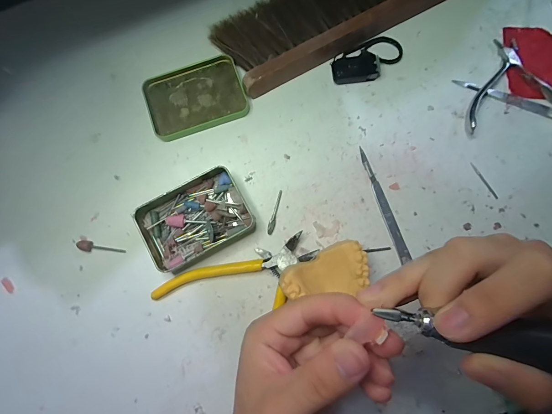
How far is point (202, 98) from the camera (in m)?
0.30
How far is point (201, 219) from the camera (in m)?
0.27
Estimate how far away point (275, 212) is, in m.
0.28
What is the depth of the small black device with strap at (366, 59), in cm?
30.5
